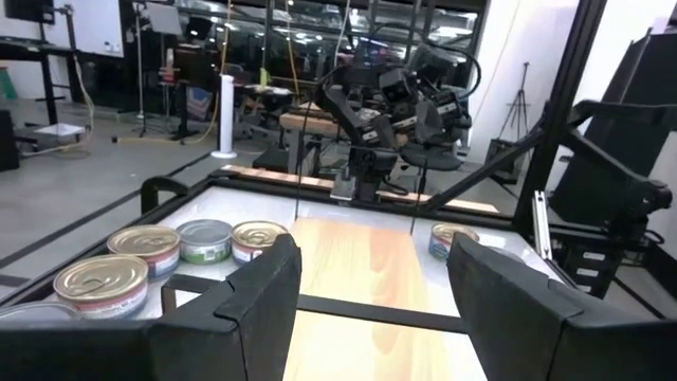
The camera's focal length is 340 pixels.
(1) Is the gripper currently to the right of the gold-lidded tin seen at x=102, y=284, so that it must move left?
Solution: Yes
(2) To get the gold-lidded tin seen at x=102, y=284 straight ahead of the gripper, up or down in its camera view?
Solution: down
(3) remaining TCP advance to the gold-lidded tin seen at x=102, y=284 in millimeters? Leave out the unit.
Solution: 227
